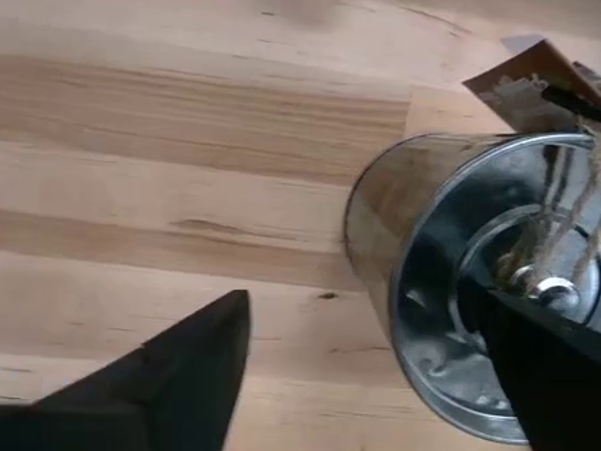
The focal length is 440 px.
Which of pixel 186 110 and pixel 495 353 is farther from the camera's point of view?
pixel 186 110

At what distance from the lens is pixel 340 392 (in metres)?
0.190

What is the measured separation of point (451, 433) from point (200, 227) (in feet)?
0.474

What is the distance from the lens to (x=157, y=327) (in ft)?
0.598

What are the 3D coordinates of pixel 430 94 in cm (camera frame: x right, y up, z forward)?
(4.9, 4.9, 16.5)

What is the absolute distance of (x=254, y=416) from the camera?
19.1cm

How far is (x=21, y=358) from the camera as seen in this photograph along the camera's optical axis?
18.4cm

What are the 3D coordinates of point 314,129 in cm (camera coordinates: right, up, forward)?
(0.6, 3.6, 16.7)

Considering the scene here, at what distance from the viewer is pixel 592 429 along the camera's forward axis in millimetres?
66

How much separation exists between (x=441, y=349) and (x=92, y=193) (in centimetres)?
13.5

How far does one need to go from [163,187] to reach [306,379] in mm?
97

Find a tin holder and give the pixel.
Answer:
[523,279]

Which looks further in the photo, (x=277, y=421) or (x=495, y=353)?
(x=277, y=421)

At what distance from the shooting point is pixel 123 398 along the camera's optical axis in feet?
0.196

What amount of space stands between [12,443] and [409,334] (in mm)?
80

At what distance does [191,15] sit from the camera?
158 mm

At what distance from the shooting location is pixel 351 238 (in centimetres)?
16.4

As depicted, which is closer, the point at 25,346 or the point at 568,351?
the point at 568,351
